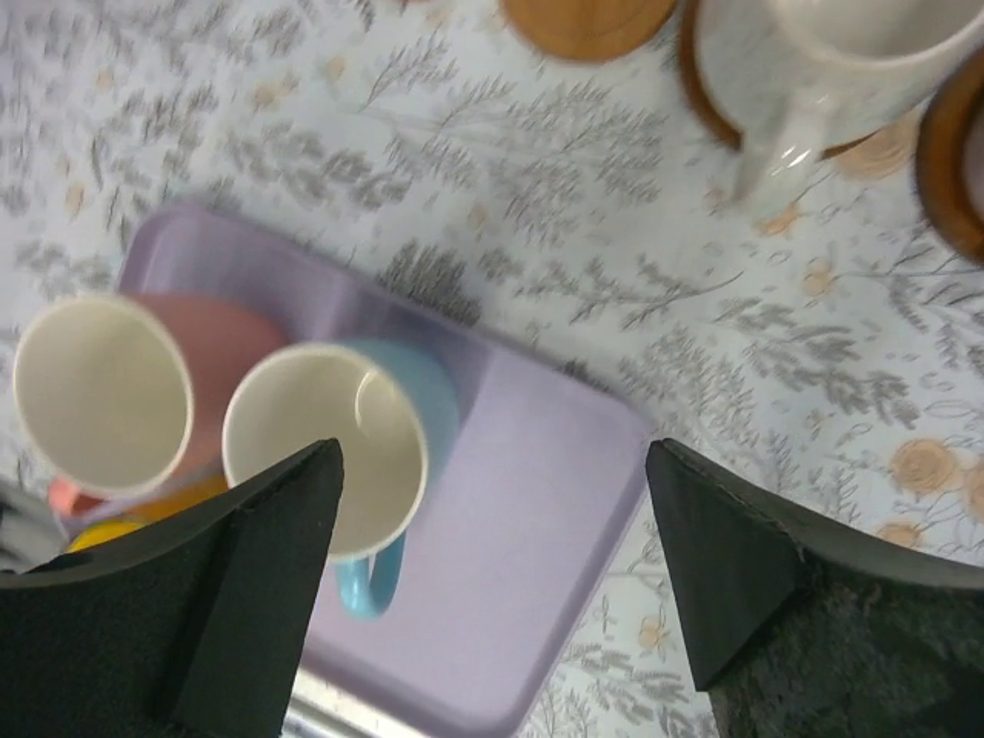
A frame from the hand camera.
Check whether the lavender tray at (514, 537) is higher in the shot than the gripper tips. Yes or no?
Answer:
no
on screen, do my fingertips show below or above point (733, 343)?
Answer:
below
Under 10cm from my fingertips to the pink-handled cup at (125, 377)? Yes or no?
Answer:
no
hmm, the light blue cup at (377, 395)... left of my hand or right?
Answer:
left
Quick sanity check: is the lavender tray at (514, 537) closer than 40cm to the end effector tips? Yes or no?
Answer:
yes
